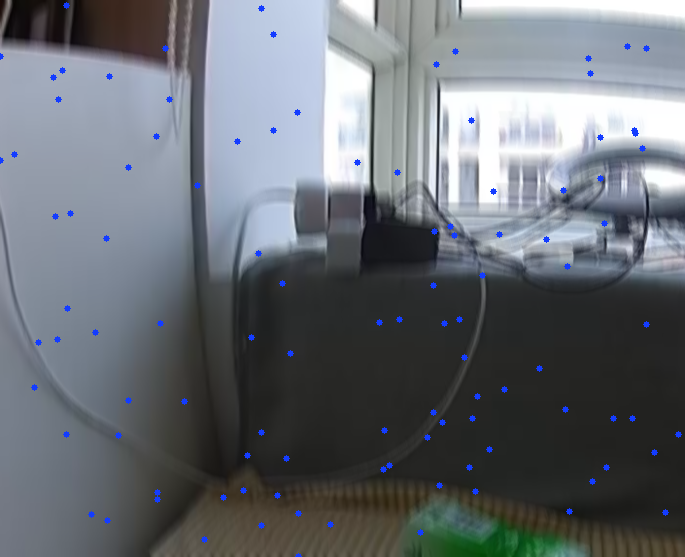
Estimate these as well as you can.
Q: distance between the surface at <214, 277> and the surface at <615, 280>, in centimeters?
36.2
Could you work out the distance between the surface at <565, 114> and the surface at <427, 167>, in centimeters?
31.2
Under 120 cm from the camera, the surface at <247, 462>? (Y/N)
Y.
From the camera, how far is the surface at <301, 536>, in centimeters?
43.3
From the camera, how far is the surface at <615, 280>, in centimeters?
42.8
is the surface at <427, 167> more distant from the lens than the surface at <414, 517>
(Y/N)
Y.
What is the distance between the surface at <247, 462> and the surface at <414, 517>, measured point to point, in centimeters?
24.5
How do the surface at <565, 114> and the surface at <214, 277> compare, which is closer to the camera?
surface at <214, 277>
